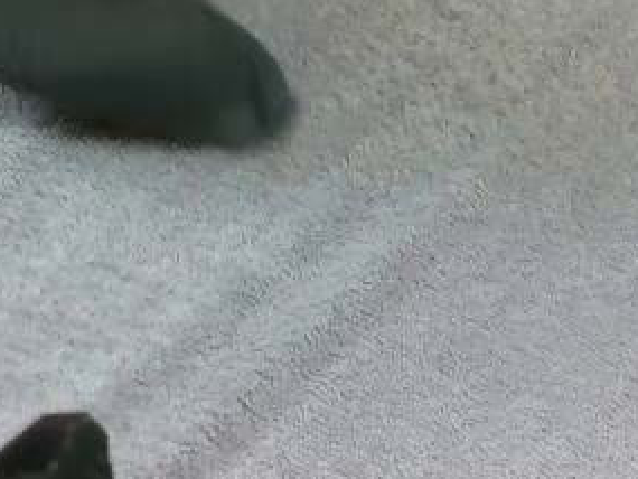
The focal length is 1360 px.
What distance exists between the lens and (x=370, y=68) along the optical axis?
48.4 cm

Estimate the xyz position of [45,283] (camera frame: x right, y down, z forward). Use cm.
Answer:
(-8.0, 1.3, 41.6)

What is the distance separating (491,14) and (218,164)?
129 millimetres

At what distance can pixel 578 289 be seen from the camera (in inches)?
17.33

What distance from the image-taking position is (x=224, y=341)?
412 millimetres

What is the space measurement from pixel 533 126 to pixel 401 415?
0.421 feet

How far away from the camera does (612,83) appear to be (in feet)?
1.630

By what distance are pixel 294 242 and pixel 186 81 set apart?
66 mm

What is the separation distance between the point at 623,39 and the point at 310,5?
12.1 centimetres

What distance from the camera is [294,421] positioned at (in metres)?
0.400

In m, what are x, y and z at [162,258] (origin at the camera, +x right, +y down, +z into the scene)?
(-0.048, 0.006, 0.426)

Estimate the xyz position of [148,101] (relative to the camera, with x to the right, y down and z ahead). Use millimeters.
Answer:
(-55, -45, 452)

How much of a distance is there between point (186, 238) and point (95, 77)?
0.062 metres

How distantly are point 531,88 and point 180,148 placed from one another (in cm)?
13.1

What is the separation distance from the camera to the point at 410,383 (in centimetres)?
41.2

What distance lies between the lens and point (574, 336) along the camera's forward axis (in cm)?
42.9

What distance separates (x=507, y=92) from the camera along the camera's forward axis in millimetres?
486

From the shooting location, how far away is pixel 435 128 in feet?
1.549
